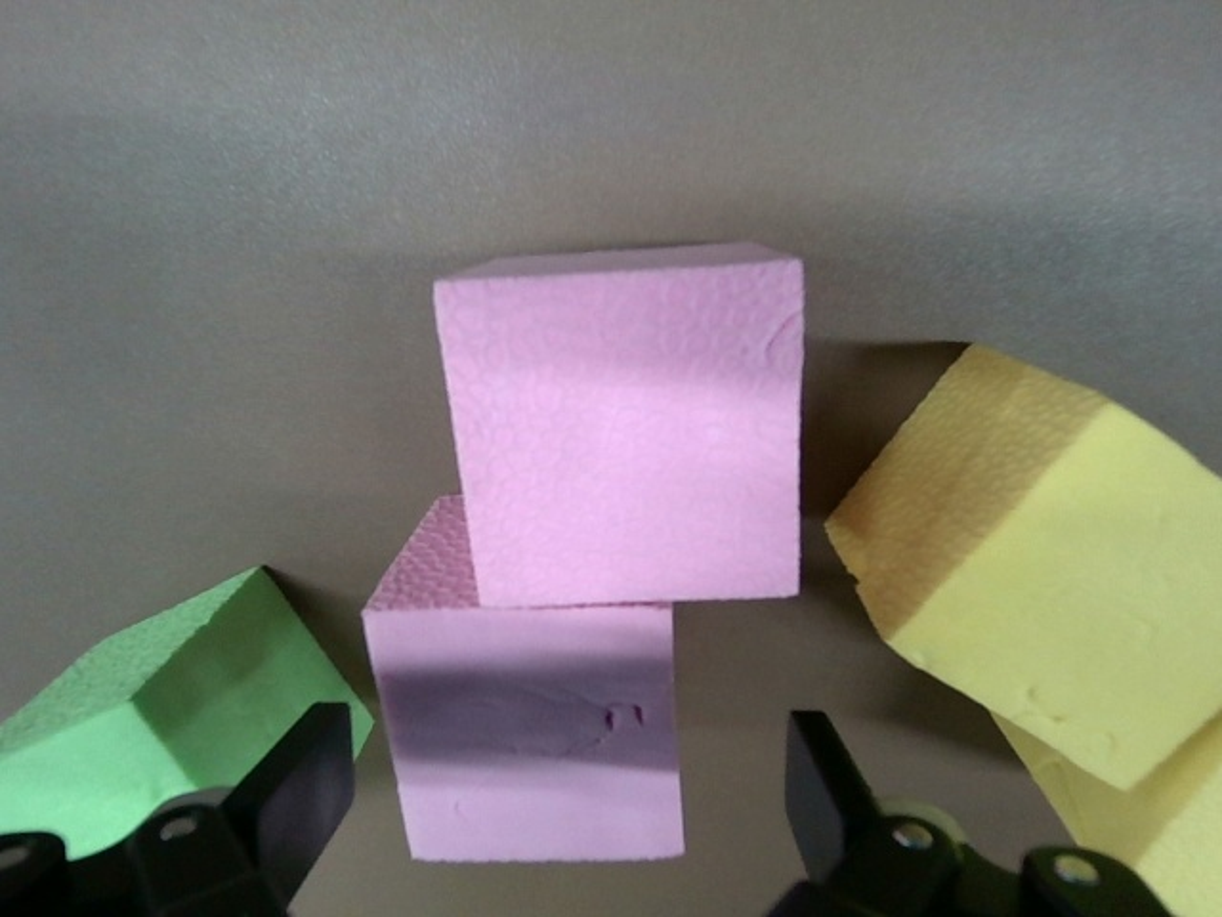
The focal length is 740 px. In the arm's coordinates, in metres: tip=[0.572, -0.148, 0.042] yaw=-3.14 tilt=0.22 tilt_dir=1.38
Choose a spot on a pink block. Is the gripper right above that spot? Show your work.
Pink block: pixel (526, 734)
Where the gripper would land: (570, 746)
Error right in the picture ≈ -0.007 m
Error up in the picture ≈ 0.012 m
Picture right, in the arm's axes = (cos(yaw), sin(yaw)) = (cos(-3.14), sin(-3.14)) = (-1.000, -0.002)
Picture up, in the arm's axes = (-sin(yaw), cos(yaw)) = (0.002, -1.000)
Move = error right · picture right + error up · picture up = -0.007 · (-1.000, -0.002) + 0.012 · (0.002, -1.000) = (0.007, -0.012) m
New position = tip + move = (0.572, -0.148) + (0.007, -0.012) = (0.579, -0.160) m
Length of the move = √(0.007² + (-0.012)²) = 0.014 m
Lined up (within 0.02 m)? 0.014 < 0.02, so yes
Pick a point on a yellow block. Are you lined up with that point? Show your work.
Yellow block: pixel (1041, 545)
Where the gripper would land: (570, 746)
Error right in the picture ≈ 0.089 m
Error up in the picture ≈ 0.054 m
Picture right, in the arm's axes = (cos(yaw), sin(yaw)) = (cos(-3.14), sin(-3.14)) = (-1.000, -0.002)
Picture up, in the arm's axes = (-sin(yaw), cos(yaw)) = (0.002, -1.000)
Move = error right · picture right + error up · picture up = 0.089 · (-1.000, -0.002) + 0.054 · (0.002, -1.000) = (-0.089, -0.054) m
New position = tip + move = (0.572, -0.148) + (-0.089, -0.054) = (0.483, -0.202) m
Length of the move = √((-0.089)² + (-0.054)²) = 0.104 m
Lined up (within 0.02 m)? 0.104 ≥ 0.02, so no
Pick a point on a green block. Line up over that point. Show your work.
Green block: pixel (155, 698)
Where the gripper would land: (570, 746)
Error right in the picture ≈ -0.091 m
Error up in the picture ≈ 0.013 m
Picture right, in the arm's axes = (cos(yaw), sin(yaw)) = (cos(-3.14), sin(-3.14)) = (-1.000, -0.002)
Picture up, in the arm's axes = (-sin(yaw), cos(yaw)) = (0.002, -1.000)
Move = error right · picture right + error up · picture up = -0.091 · (-1.000, -0.002) + 0.013 · (0.002, -1.000) = (0.091, -0.013) m
New position = tip + move = (0.572, -0.148) + (0.091, -0.013) = (0.663, -0.161) m
Length of the move = √(0.091² + (-0.013)²) = 0.092 m
Lined up before the move (within 0.02 m)? 0.092 ≥ 0.02, so no
